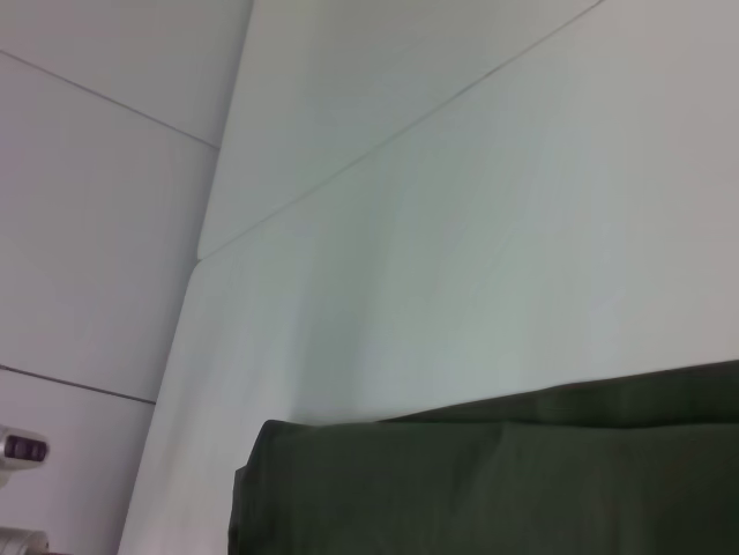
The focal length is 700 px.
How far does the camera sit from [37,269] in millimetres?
924

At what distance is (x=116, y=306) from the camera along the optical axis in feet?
3.183

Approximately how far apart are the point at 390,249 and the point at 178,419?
0.441 metres

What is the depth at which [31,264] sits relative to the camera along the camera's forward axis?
0.921 meters

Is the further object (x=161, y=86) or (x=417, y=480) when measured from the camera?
(x=161, y=86)

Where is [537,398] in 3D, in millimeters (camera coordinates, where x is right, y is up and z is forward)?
(84, -62, 368)

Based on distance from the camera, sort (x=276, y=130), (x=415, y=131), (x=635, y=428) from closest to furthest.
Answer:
1. (x=635, y=428)
2. (x=415, y=131)
3. (x=276, y=130)

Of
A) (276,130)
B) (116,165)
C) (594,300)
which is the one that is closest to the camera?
(594,300)

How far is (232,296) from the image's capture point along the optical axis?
0.829 m

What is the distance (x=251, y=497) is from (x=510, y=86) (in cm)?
38.1

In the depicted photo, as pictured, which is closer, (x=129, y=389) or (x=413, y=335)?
(x=413, y=335)

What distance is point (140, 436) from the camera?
3.138 ft

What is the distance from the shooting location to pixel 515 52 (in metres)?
0.493

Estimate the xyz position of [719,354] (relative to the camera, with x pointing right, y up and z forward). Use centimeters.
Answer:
(14.4, -3.1, 29.6)

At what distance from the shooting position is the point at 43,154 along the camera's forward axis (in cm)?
95.6

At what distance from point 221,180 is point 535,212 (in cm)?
69.4

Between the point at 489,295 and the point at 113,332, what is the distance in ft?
2.248

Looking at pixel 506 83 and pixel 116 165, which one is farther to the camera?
pixel 116 165

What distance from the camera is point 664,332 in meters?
0.321

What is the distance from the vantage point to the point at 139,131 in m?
1.039

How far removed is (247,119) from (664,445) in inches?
32.55

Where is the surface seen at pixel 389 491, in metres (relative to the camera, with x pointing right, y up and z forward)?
(0.008, -0.134, 0.446)

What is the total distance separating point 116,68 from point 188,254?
0.292 m
